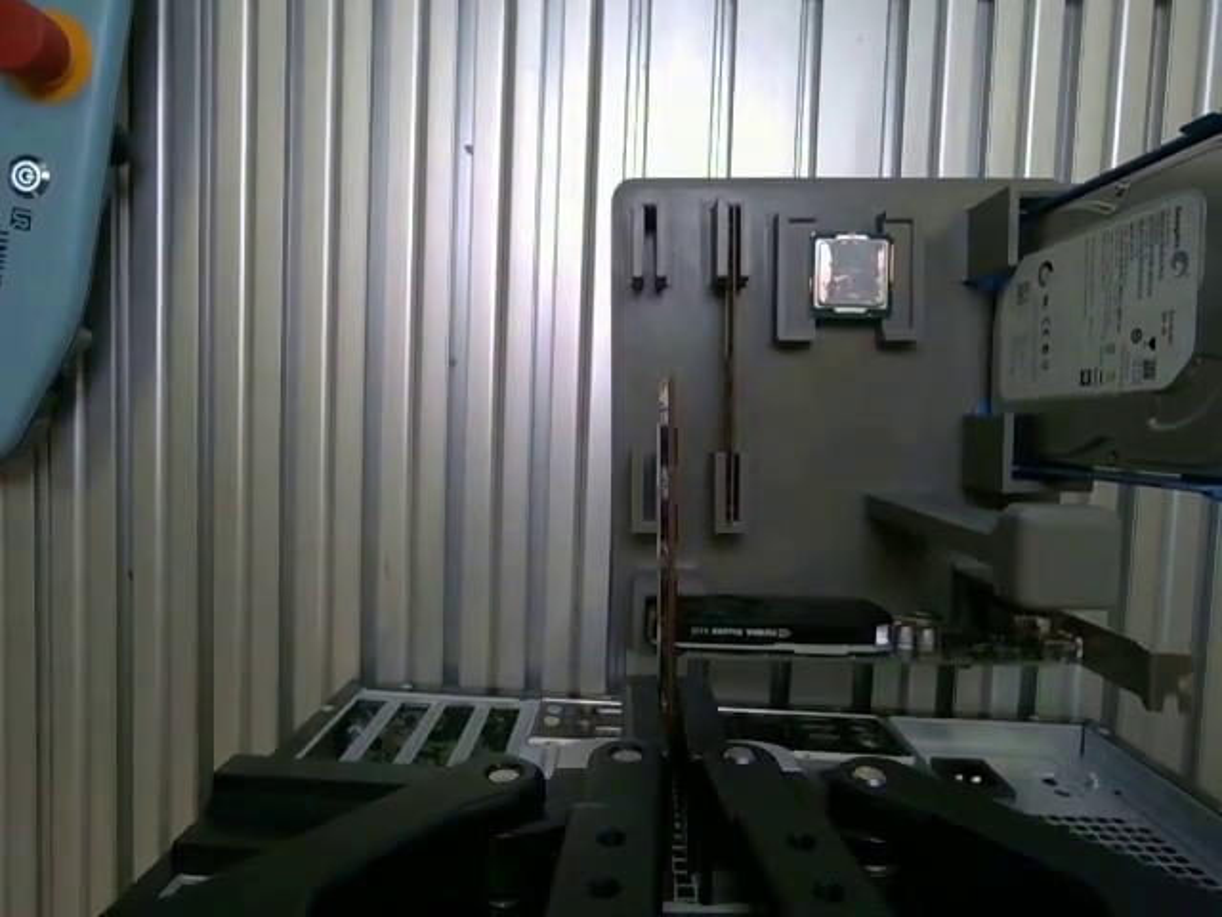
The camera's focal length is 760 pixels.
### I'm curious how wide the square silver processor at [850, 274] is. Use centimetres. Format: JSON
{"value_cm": 3.2}

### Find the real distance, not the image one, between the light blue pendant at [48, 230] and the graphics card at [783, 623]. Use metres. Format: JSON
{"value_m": 0.335}

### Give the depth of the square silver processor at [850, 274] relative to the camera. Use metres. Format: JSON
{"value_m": 0.326}

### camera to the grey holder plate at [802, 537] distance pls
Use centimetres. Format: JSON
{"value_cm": 34.5}

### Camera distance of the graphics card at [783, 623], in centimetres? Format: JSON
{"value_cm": 27.7}

